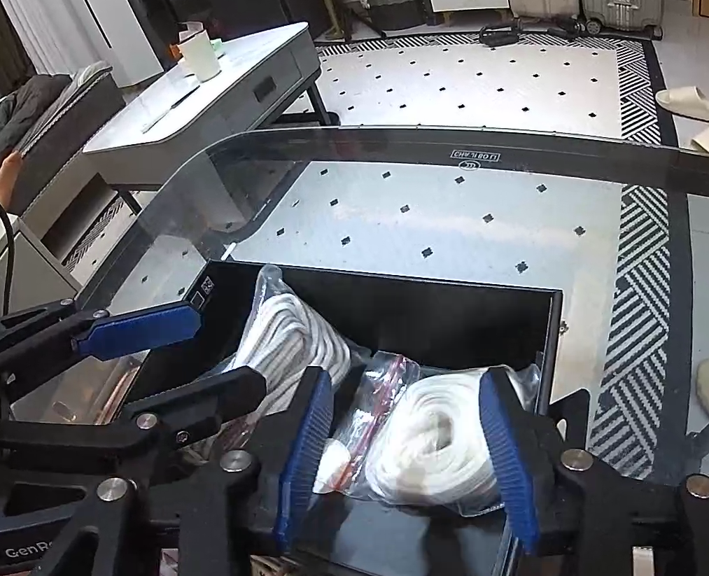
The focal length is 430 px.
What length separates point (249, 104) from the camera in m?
0.97

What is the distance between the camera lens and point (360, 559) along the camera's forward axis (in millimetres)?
159

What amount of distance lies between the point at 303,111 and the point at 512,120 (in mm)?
718

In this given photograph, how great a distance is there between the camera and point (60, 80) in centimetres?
138.0

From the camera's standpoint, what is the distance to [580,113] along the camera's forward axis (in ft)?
3.27

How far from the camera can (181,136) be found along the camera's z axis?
0.85 metres

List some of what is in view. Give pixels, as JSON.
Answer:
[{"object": "bagged white rope coil", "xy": [438, 444]}]

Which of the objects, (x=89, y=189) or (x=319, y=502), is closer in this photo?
(x=319, y=502)

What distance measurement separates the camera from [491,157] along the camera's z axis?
326mm

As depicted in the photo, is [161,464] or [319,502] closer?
[161,464]

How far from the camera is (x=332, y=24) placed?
1.98 meters

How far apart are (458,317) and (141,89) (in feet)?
11.29

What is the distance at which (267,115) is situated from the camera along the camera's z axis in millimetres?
1027

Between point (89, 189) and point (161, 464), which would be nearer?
point (161, 464)

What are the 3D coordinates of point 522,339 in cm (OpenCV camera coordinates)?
(6.9, 2.2, 16.8)

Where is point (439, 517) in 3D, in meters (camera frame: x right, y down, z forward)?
(0.033, 0.096, 0.159)

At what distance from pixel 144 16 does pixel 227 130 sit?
7.226ft

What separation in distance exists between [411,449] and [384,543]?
1.80 inches
